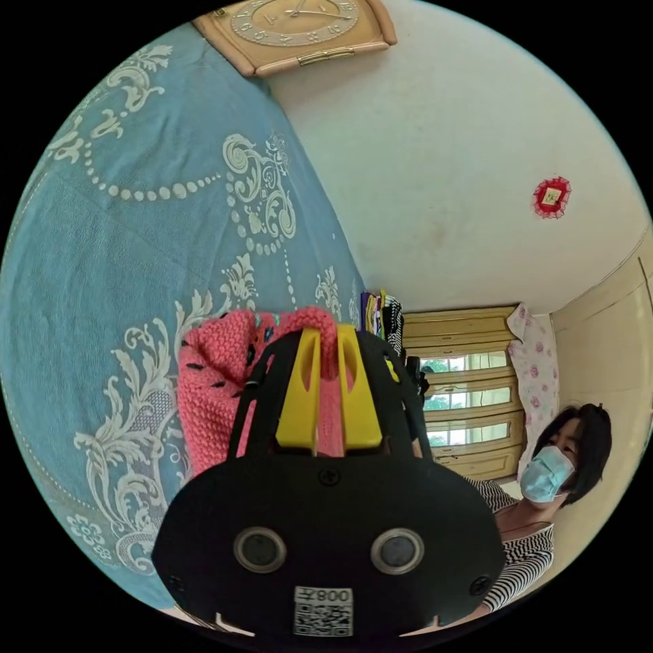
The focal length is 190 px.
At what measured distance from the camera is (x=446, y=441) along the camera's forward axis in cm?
153.4

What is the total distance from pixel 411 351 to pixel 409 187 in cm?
152.9

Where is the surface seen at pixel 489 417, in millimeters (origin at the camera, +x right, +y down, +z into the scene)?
(1633, 866, 1427)

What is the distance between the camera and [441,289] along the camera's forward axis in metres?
1.411

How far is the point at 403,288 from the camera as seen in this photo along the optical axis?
144.6 centimetres

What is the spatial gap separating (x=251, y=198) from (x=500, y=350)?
231.7 centimetres

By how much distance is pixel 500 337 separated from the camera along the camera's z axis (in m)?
1.514

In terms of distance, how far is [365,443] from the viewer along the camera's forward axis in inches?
2.42

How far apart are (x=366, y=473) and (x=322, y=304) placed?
20.84 inches

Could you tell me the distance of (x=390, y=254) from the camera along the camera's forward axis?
1021mm

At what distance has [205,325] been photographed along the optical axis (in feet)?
0.572

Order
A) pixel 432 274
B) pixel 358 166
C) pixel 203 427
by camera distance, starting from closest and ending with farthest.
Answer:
pixel 203 427 → pixel 358 166 → pixel 432 274

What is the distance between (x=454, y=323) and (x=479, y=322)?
0.294 meters

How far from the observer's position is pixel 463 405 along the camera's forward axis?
1.562 meters

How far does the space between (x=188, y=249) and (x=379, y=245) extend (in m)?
0.965

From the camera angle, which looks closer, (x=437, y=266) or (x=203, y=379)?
(x=203, y=379)

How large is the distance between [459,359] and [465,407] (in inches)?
19.65

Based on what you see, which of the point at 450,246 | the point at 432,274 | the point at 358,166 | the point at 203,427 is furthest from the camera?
the point at 432,274

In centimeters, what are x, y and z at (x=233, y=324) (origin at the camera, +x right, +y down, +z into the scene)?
(-10.5, -0.9, 19.5)

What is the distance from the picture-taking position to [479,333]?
161.6 centimetres

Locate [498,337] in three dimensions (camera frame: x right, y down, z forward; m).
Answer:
(1.762, 0.050, 1.525)

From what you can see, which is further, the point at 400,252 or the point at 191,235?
the point at 400,252
